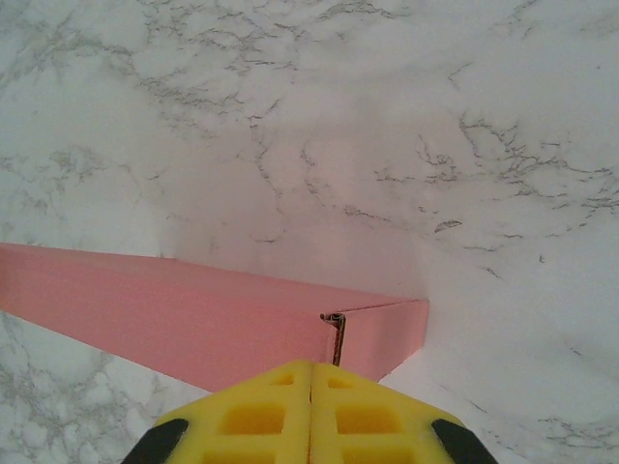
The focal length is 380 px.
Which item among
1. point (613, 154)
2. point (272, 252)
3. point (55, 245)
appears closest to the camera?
point (613, 154)

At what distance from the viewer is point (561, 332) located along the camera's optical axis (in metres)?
0.183

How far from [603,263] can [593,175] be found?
43 millimetres

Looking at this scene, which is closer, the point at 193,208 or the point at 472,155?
the point at 472,155

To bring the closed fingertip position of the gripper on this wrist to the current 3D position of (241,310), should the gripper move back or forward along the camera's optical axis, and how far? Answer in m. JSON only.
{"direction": "forward", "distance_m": 0.025}

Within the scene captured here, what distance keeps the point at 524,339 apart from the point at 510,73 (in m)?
0.141

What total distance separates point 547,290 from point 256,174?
19.3 centimetres

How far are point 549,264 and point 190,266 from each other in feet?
0.705

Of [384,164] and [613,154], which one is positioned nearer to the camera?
[613,154]

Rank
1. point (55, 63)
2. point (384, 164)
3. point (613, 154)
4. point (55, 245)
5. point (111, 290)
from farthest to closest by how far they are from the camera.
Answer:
point (55, 63) > point (55, 245) > point (384, 164) > point (613, 154) > point (111, 290)

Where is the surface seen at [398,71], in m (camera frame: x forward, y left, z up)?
(0.234, -0.055, 0.102)

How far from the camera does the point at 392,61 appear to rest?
237 millimetres

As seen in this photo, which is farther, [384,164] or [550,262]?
[384,164]

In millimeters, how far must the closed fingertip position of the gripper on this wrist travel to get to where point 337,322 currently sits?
19

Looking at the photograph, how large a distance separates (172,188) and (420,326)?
223 millimetres

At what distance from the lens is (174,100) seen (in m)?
0.323

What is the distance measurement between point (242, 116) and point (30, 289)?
179 mm

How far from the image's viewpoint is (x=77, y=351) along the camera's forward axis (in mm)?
349

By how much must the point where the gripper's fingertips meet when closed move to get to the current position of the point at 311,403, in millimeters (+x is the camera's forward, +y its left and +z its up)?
(-23, 0, 5)

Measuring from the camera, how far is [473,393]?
0.198 metres

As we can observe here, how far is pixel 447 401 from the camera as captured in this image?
0.668 feet

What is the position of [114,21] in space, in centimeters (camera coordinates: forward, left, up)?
(37.4, 19.3, 21.2)

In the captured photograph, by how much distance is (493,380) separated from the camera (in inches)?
7.66

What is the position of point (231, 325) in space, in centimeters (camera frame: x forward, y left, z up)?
(12.0, 2.5, -2.8)

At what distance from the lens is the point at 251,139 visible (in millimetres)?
281

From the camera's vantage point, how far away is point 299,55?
0.269m

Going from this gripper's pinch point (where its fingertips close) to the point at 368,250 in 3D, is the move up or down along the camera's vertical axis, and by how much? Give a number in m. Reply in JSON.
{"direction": "up", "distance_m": 0.027}
